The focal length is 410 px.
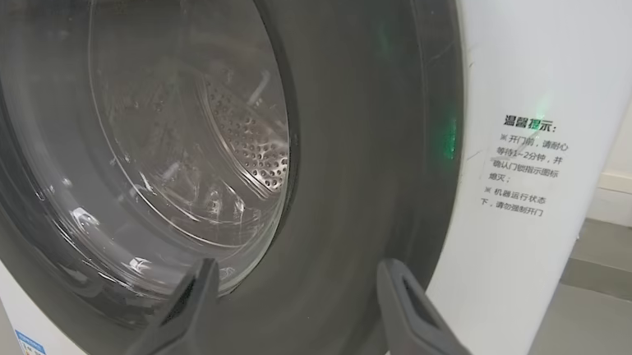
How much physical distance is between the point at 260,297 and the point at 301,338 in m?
0.041

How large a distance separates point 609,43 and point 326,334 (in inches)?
7.93

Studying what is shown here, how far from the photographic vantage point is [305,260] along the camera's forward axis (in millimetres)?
241

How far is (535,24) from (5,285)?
623 mm

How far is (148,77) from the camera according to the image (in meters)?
0.344

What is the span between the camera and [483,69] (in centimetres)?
20.2

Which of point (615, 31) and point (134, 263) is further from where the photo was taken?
point (134, 263)

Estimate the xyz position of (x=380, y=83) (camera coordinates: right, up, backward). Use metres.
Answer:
(0.027, 0.040, -0.184)

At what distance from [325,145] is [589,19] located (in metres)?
0.122

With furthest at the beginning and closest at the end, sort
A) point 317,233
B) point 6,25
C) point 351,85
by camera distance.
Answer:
point 6,25
point 317,233
point 351,85

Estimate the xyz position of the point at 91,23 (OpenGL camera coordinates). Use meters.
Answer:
(-0.189, 0.129, -0.344)

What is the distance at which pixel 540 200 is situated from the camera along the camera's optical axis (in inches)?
8.14

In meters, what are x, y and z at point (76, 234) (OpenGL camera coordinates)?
(-0.241, -0.056, -0.384)

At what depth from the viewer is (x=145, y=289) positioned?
0.364m

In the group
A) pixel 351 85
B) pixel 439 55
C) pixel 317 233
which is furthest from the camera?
pixel 317 233

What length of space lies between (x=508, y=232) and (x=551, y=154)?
0.044 metres

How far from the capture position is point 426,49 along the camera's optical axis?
0.169 metres

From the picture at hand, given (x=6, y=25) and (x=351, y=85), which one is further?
(x=6, y=25)

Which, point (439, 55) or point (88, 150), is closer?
point (439, 55)

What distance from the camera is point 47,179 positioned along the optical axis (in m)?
0.385

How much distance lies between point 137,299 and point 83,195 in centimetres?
12.3

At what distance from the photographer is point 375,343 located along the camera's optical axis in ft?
0.737

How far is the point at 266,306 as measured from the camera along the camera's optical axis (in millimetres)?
270
